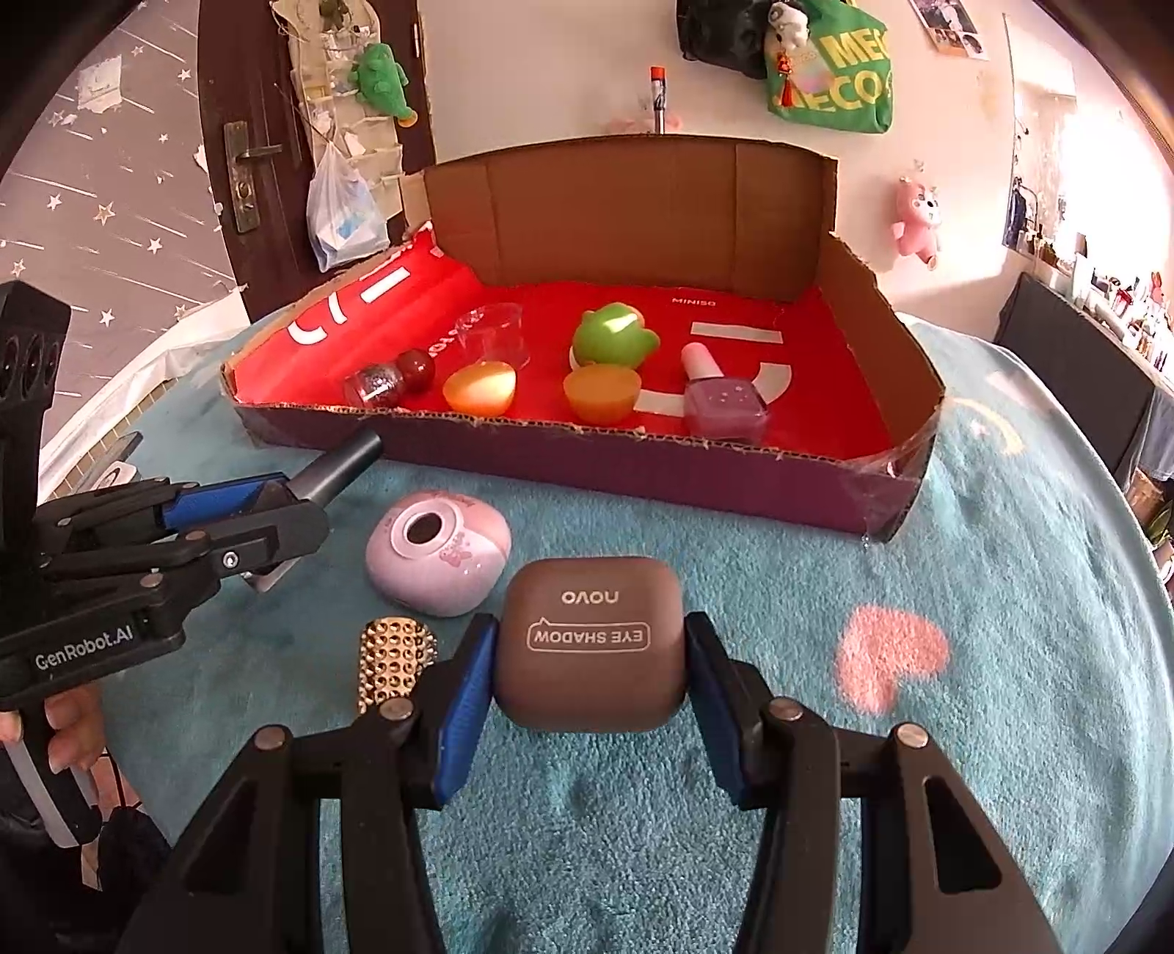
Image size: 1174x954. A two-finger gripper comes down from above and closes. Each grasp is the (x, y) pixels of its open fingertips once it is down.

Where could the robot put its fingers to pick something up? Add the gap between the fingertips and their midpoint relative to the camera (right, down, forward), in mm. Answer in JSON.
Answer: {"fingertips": [[363, 530], [550, 604]], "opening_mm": 89, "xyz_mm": [-53, 19, 156]}

